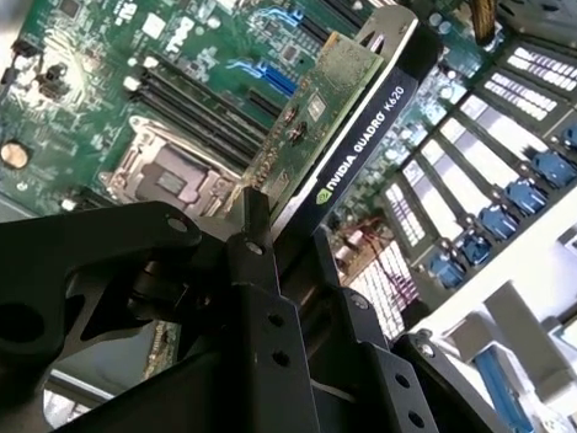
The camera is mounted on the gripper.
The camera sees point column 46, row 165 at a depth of 38 cm.
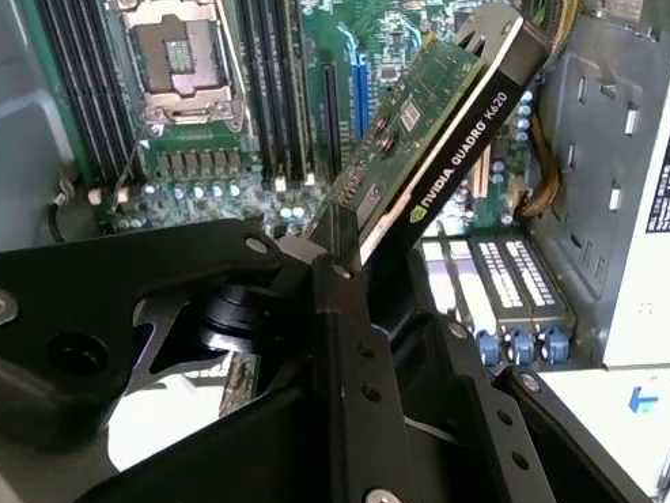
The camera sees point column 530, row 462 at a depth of 8 cm.
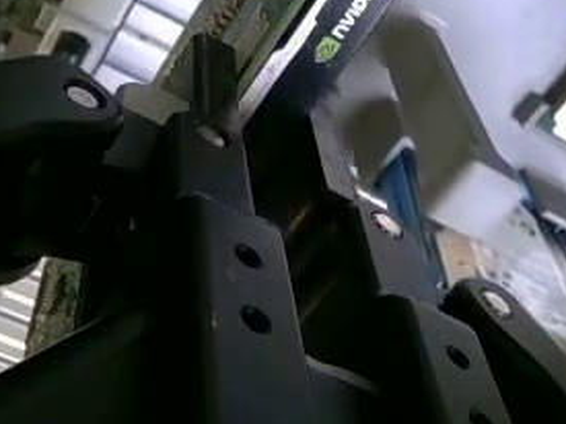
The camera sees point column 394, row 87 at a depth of 43 cm.
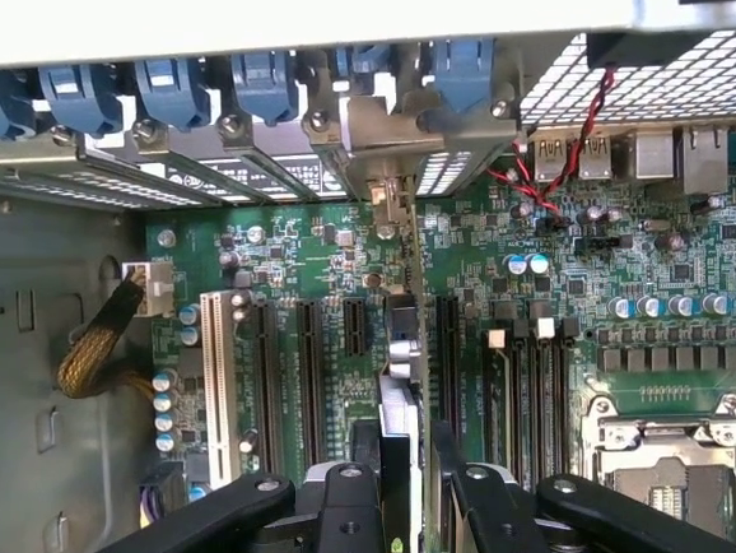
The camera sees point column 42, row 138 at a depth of 12 cm.
